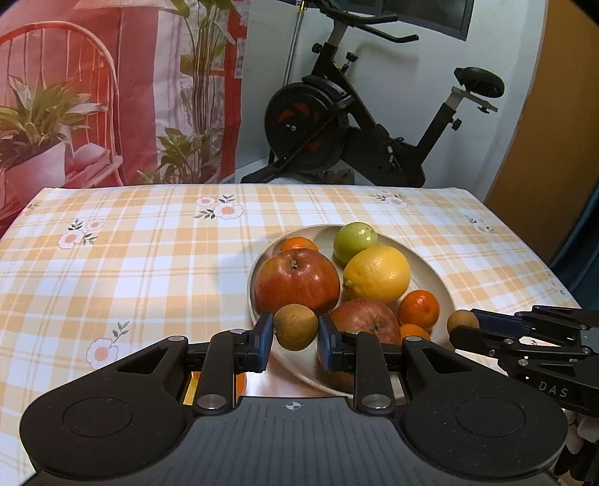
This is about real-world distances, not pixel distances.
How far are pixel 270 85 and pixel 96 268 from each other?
1.439 metres

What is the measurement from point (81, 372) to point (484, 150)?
1528 millimetres

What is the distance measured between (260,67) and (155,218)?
1276 mm

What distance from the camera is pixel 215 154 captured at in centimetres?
85.7

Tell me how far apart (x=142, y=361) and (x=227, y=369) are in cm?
3.0

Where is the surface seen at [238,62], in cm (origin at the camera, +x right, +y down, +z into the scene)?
(-17.8, -62.1, 74.2)

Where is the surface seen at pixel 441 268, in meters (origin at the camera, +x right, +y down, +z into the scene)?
(0.186, 0.019, 0.318)

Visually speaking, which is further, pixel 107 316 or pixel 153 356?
pixel 107 316

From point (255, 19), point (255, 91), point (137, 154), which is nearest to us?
point (137, 154)

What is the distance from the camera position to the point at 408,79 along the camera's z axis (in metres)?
1.092

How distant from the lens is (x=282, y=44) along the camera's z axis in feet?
3.985

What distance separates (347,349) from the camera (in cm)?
10.3

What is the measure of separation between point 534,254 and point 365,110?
3.039ft

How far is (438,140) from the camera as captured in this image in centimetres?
117.0

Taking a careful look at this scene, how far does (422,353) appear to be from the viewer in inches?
3.25

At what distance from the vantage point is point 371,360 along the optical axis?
8.1 centimetres

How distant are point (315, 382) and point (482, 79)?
1.054 metres

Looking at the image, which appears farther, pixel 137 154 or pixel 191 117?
pixel 191 117

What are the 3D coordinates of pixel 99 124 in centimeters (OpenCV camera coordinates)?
(-40.1, -26.7, 43.0)

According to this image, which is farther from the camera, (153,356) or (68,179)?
(68,179)

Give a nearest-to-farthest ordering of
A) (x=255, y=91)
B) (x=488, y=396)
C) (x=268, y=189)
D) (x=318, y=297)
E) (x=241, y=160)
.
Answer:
(x=488, y=396) → (x=318, y=297) → (x=268, y=189) → (x=255, y=91) → (x=241, y=160)

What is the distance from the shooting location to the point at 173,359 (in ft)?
0.256

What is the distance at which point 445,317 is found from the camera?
0.767 ft
